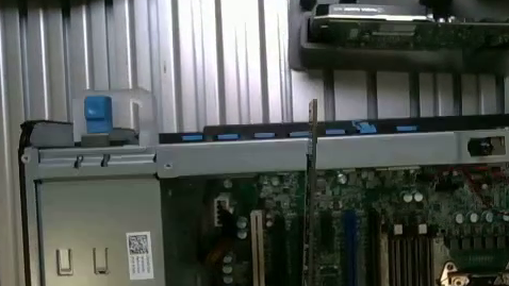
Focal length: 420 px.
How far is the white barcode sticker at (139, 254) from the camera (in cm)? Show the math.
Actual size ~ 2.5 cm
Edges: (138, 232), (141, 278)
Size in pixels = sqrt((141 - 138)**2 + (278 - 232)**2) = 46 px
Depth = focal length * actual size / size in pixels = 420 * 2.5 / 46 = 22.8 cm
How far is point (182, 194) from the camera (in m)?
0.28
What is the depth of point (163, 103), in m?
0.39
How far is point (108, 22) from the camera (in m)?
0.39
